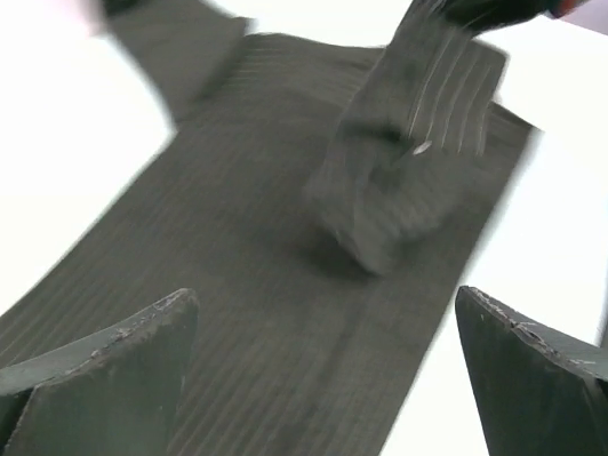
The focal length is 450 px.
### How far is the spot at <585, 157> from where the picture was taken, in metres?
0.497 metres

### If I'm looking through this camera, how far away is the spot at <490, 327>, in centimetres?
11.5 centimetres

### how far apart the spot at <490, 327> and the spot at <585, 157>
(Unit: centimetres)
48.4 centimetres

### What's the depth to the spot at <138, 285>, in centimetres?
44.8 centimetres

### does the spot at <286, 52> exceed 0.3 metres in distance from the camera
Yep

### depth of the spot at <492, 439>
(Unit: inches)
4.5 inches

